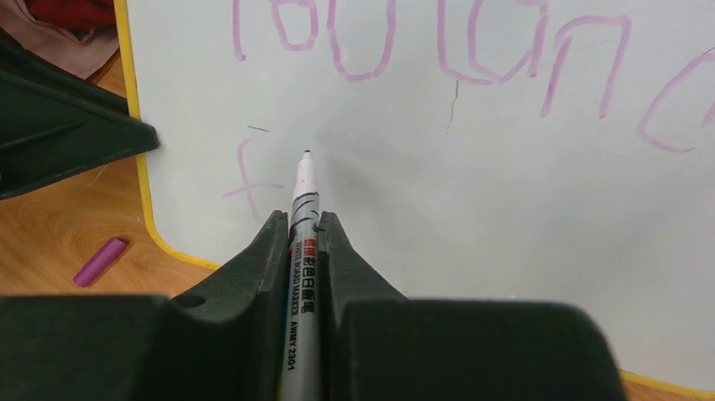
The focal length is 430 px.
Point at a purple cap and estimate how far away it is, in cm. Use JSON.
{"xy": [114, 247], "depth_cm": 30.8}
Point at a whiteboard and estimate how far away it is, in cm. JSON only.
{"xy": [504, 75], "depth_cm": 17.3}
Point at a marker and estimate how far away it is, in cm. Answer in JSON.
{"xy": [305, 392], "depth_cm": 7.8}
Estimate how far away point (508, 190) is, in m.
0.198
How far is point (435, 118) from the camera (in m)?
0.190
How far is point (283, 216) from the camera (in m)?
0.140
